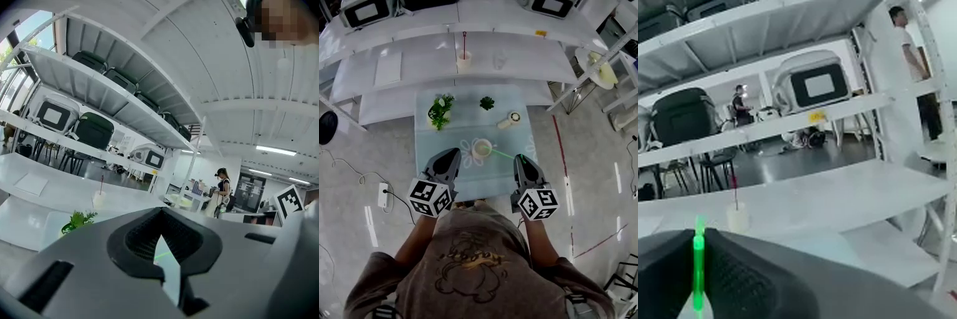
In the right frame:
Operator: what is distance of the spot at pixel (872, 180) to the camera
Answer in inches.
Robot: about 44.6 inches
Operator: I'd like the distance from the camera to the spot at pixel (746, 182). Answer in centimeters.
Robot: about 267.6 centimeters
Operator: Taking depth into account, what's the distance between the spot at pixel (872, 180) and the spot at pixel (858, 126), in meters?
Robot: about 2.368 meters
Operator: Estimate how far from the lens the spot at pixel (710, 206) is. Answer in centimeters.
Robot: about 102.4 centimeters
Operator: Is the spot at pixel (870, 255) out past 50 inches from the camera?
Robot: no
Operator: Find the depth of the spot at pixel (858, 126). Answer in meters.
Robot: about 3.353 meters
